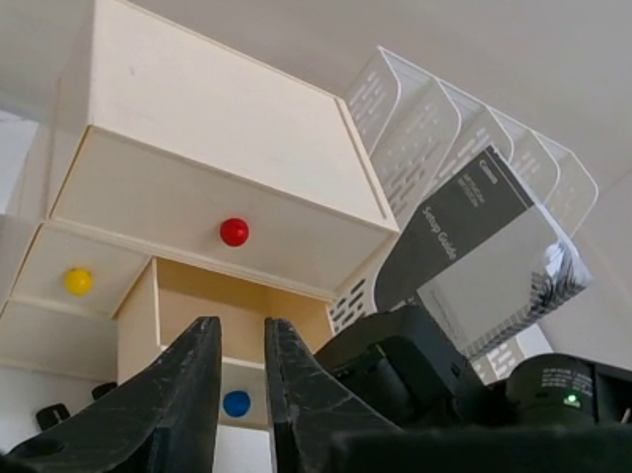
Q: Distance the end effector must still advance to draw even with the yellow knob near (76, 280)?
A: Estimated 17.1cm.
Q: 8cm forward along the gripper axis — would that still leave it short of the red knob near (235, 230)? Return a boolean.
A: true
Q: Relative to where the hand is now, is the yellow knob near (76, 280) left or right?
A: Left!
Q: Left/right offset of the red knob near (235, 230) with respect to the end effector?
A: Maybe 1.1cm to the left.
